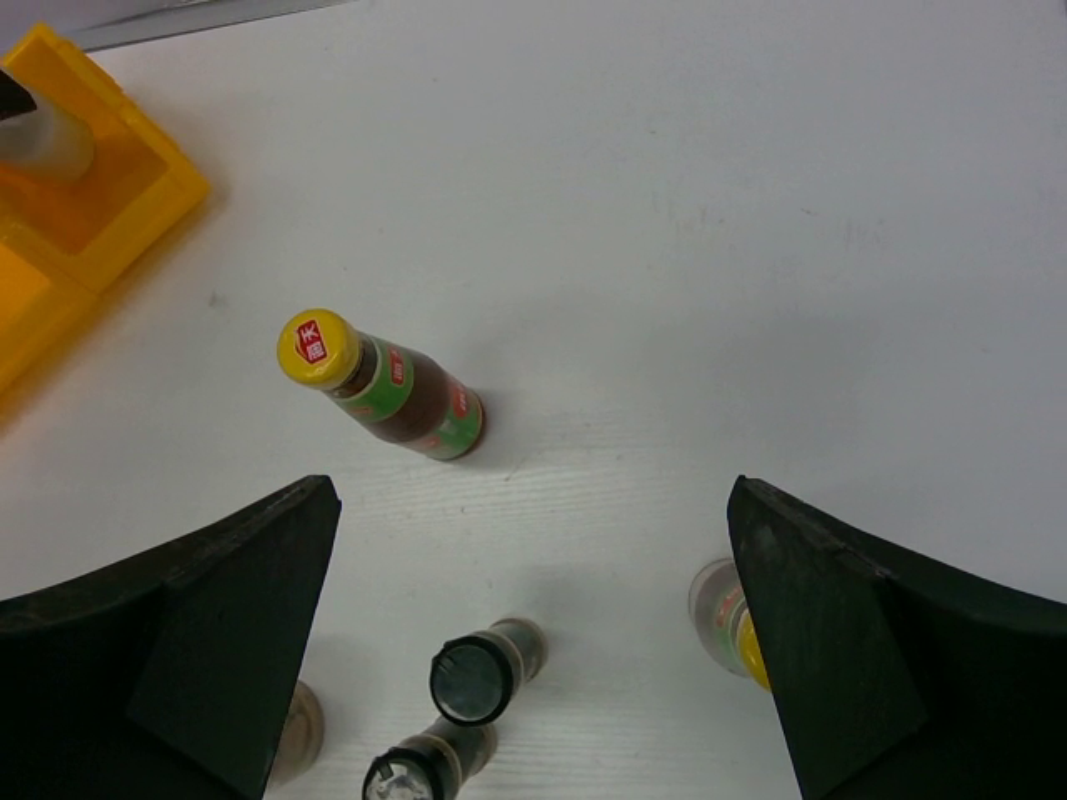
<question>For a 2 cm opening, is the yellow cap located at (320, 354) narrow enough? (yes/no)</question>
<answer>no</answer>
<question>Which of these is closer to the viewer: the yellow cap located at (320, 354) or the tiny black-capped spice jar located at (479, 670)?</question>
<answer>the yellow cap</answer>
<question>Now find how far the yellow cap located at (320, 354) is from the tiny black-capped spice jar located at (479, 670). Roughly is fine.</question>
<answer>approx. 16 cm</answer>
